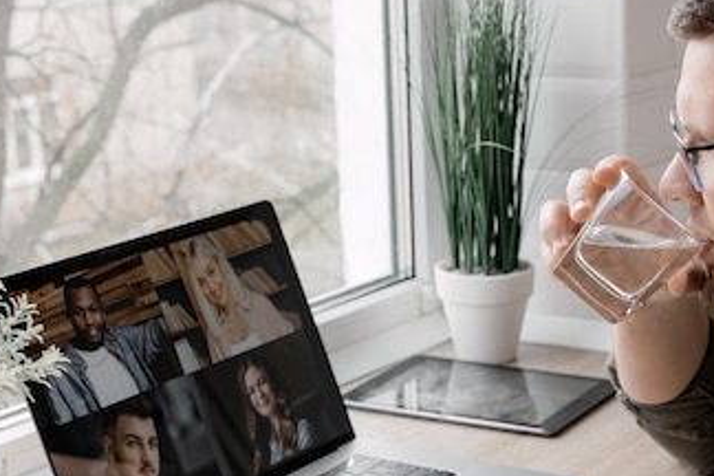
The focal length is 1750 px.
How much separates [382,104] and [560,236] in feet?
2.22

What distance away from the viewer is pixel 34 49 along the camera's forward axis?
72.0 inches

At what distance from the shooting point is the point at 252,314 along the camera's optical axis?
175 centimetres

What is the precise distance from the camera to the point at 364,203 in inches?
90.7

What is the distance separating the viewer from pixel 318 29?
2207mm

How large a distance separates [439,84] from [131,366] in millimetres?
721

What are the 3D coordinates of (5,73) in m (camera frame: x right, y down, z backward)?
(-0.35, -0.16, -1.80)

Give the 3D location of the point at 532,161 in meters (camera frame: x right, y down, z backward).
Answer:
(0.22, -0.10, -2.23)

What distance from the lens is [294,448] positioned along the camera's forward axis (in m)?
1.75

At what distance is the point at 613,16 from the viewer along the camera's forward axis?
6.91 feet

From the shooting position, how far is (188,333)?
167 cm

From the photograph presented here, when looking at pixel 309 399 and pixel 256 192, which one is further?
pixel 256 192

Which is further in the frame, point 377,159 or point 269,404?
point 377,159

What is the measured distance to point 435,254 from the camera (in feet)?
7.70

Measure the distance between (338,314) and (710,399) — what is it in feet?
2.02

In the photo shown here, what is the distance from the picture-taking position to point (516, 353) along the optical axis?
7.11ft

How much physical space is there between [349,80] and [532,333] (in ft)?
1.32

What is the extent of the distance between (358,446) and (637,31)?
2.15ft

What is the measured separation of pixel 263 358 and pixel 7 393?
352mm

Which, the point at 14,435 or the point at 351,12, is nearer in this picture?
the point at 14,435

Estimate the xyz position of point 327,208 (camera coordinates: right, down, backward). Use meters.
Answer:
(-0.04, -0.04, -2.25)
